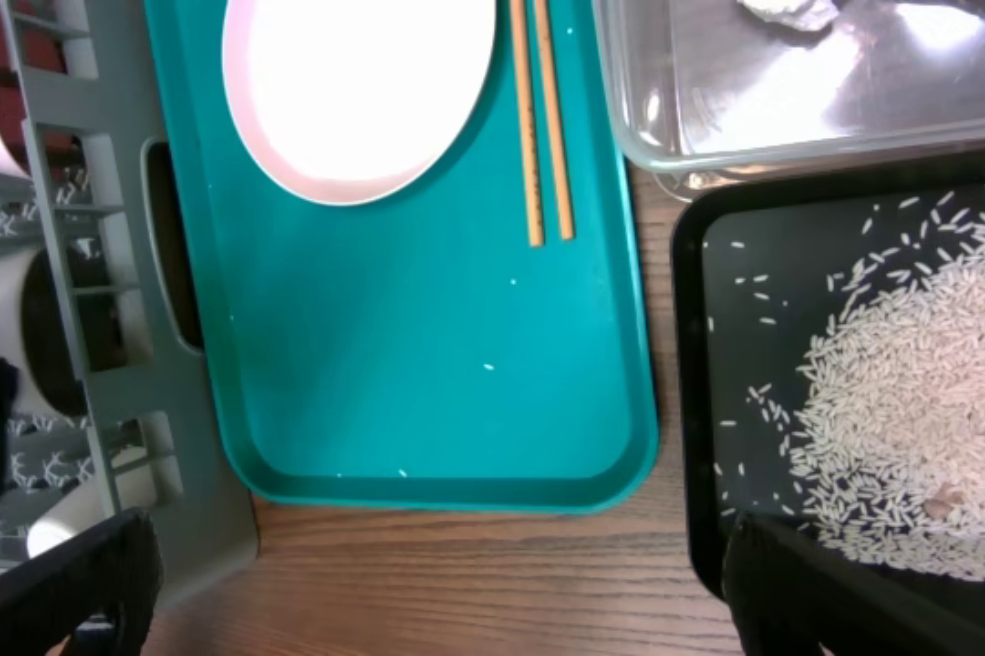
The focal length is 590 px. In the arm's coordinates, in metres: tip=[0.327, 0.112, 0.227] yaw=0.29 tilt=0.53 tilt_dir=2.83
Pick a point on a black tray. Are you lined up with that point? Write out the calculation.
Black tray: at (803, 243)
Going straight down, the gripper lands at: (635, 340)
Error right in the image: about 0.068 m
Error up in the image: about 0.047 m
Image right, in the arm's axes = (cos(yaw), sin(yaw)) = (cos(0.29), sin(0.29)) = (0.958, 0.286)
Image up, in the arm's axes = (-sin(yaw), cos(yaw)) = (-0.286, 0.958)
Move = error right * image right + error up * image up = 0.068 * (0.958, 0.286) + 0.047 * (-0.286, 0.958) = (0.052, 0.064) m
Target = tip + move = (0.327, 0.112) + (0.052, 0.064) = (0.379, 0.176) m
Length of the move = sqrt(0.052^2 + 0.064^2) = 0.082 m
Lined up (within 0.02 m)? 0.082 >= 0.02, so no
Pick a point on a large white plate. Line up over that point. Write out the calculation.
Large white plate: at (354, 73)
Going straight down, the gripper lands at: (635, 340)
Error right in the image: about -0.170 m
Error up in the image: about 0.147 m
Image right, in the arm's axes = (cos(yaw), sin(yaw)) = (cos(0.29), sin(0.29)) = (0.958, 0.286)
Image up, in the arm's axes = (-sin(yaw), cos(yaw)) = (-0.286, 0.958)
Move = error right * image right + error up * image up = -0.170 * (0.958, 0.286) + 0.147 * (-0.286, 0.958) = (-0.205, 0.092) m
Target = tip + move = (0.327, 0.112) + (-0.205, 0.092) = (0.122, 0.204) m
Length of the move = sqrt((-0.205)^2 + 0.092^2) = 0.225 m
Lined up to begin with (within 0.02 m)? 0.225 >= 0.02, so no
